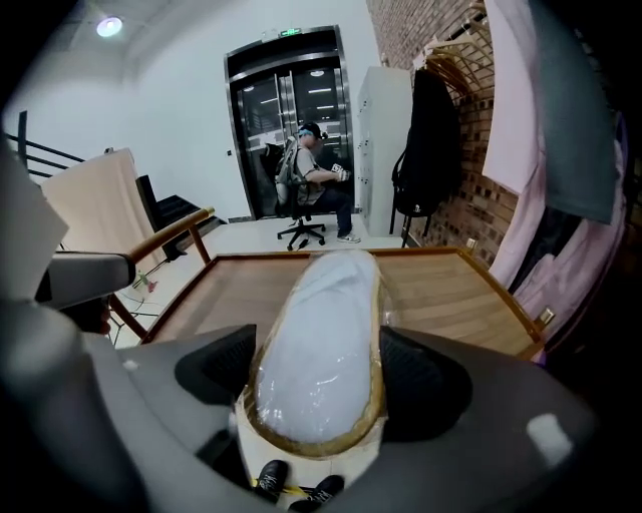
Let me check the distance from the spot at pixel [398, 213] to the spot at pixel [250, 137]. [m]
2.70 meters or so.

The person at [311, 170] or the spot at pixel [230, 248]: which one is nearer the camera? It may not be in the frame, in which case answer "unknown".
The person at [311, 170] is nearer.

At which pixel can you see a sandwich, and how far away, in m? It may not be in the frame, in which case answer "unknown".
unknown

